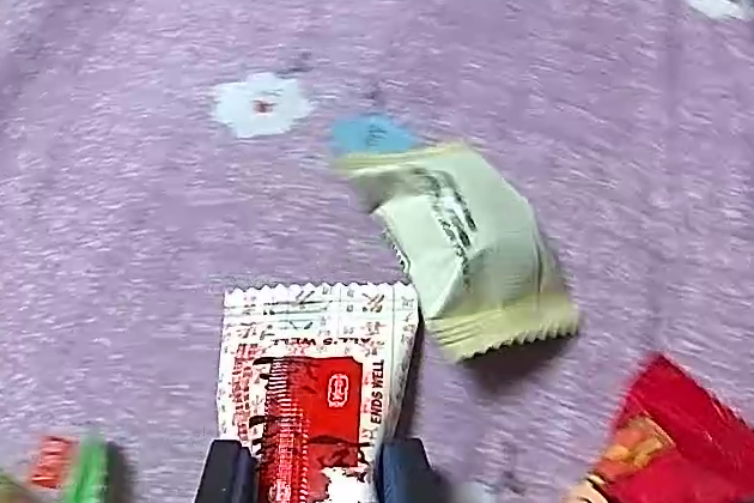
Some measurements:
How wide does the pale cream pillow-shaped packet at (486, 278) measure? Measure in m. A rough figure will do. Looks like 0.03 m.
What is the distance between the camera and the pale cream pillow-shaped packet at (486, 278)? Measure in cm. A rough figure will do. Estimated at 13 cm.
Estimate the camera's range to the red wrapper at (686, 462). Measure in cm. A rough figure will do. 10 cm.
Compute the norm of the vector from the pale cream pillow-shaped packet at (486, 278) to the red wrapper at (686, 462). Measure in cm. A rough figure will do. Best guess: 5 cm.
